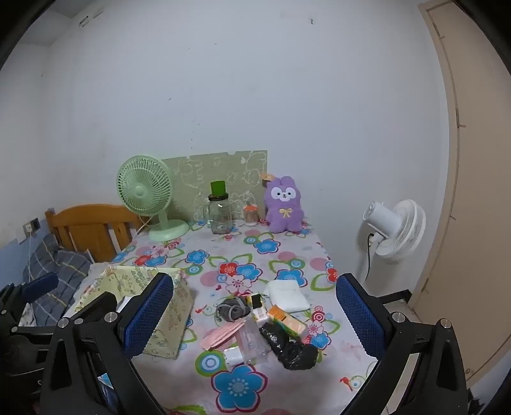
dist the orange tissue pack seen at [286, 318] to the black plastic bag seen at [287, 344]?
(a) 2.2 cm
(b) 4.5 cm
b
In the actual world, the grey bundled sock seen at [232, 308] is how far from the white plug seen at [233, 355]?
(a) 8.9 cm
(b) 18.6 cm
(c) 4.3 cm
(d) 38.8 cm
a
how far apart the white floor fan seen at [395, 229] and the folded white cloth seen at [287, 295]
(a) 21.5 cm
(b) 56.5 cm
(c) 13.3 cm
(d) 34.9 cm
b
